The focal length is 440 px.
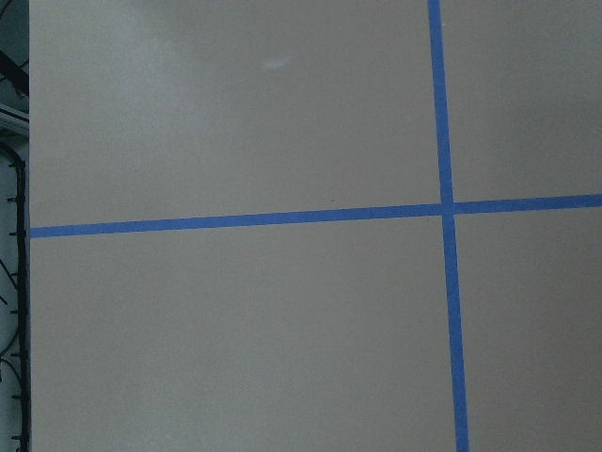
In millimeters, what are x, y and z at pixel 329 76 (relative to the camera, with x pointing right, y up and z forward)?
(26, 137, 395)

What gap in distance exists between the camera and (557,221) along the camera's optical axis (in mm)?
357

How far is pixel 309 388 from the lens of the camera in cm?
38.6

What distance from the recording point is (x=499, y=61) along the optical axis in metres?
0.37

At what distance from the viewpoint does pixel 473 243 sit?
368 millimetres

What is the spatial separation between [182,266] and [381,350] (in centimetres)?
19.6

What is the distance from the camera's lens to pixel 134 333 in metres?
0.42

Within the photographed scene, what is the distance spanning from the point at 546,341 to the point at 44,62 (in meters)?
0.54

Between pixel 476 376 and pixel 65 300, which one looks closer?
pixel 476 376

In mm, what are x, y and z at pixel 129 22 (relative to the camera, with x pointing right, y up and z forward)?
(-170, 204, 432)

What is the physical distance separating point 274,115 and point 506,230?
226mm

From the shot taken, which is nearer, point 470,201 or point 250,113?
point 470,201

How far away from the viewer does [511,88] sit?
1.206ft

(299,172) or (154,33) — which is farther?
(154,33)

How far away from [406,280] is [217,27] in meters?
0.29

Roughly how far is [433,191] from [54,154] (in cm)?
37.0

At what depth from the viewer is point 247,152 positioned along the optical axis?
405 millimetres

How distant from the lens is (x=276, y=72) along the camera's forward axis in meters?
0.40

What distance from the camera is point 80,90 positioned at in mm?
437

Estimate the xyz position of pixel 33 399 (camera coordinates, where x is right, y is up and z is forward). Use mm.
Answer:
(-267, -171, 433)

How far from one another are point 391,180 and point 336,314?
0.419ft
